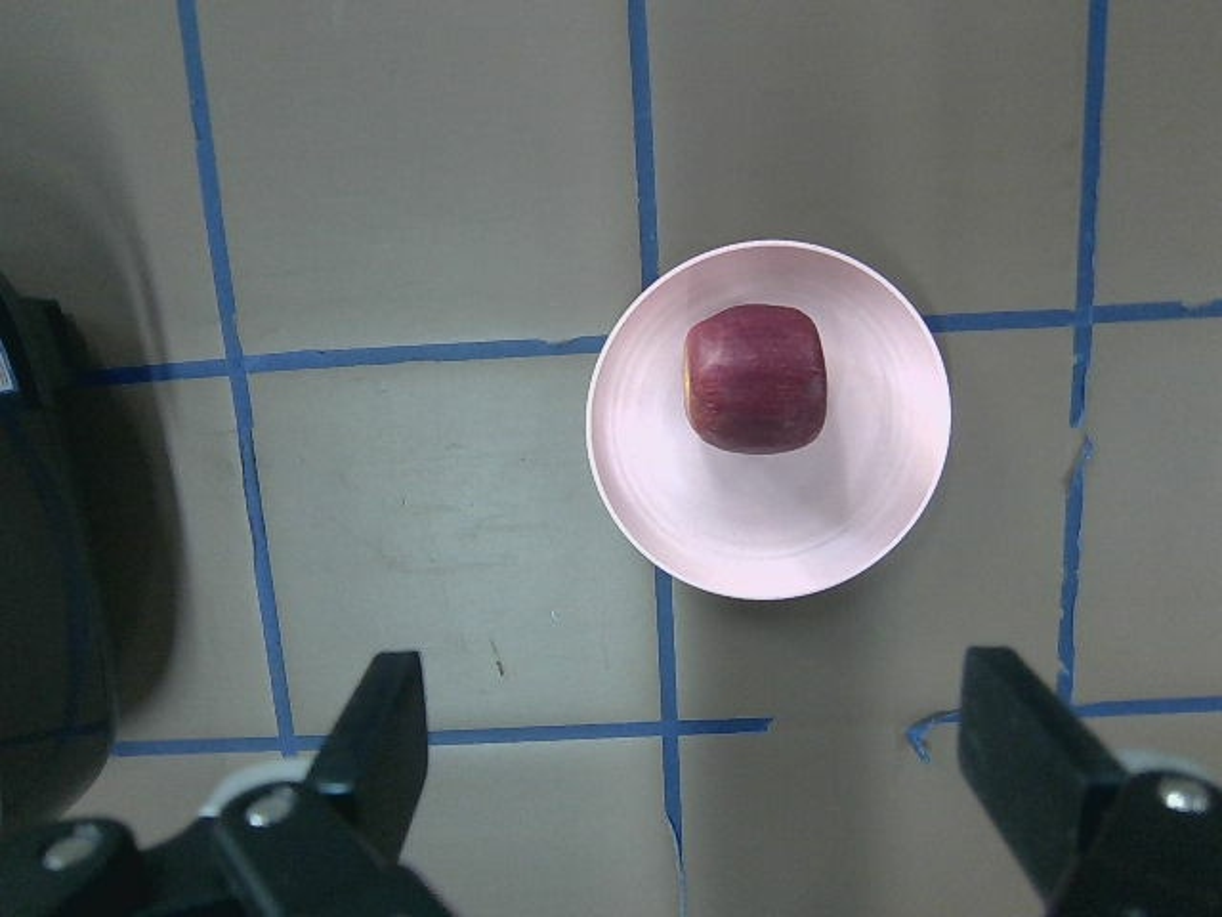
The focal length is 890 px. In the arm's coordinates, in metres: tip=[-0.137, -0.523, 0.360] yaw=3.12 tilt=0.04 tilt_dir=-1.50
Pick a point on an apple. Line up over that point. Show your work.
Apple: at (753, 358)
Where the gripper would land: (663, 420)
Offset right in the picture ≈ 0.042 m
Offset up in the picture ≈ 0.039 m
Picture right, in the arm's axes = (cos(yaw), sin(yaw)) = (cos(3.12), sin(3.12)) = (-1.000, 0.022)
Picture up, in the arm's axes = (-sin(yaw), cos(yaw)) = (-0.022, -1.000)
Move = offset right × picture right + offset up × picture up = 0.042 × (-1.000, 0.022) + 0.039 × (-0.022, -1.000) = (-0.043, -0.038) m
Goal = tip + move = (-0.137, -0.523) + (-0.043, -0.038) = (-0.180, -0.561) m
Distance to move = √((-0.043)² + (-0.038)²) = 0.057 m
Already lined up (within 0.02 m)? 0.057 ≥ 0.02, so no
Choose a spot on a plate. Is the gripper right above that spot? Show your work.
Plate: at (749, 526)
Where the gripper would land: (663, 420)
Offset right in the picture ≈ 0.049 m
Offset up in the picture ≈ -0.063 m
Picture right, in the arm's axes = (cos(yaw), sin(yaw)) = (cos(3.12), sin(3.12)) = (-1.000, 0.022)
Picture up, in the arm's axes = (-sin(yaw), cos(yaw)) = (-0.022, -1.000)
Move = offset right × picture right + offset up × picture up = 0.049 × (-1.000, 0.022) + (-0.063) × (-0.022, -1.000) = (-0.048, 0.064) m
Goal = tip + move = (-0.137, -0.523) + (-0.048, 0.064) = (-0.185, -0.459) m
Distance to move = √((-0.048)² + 0.064²) = 0.080 m
Lined up (within 0.02 m)? 0.080 ≥ 0.02, so no
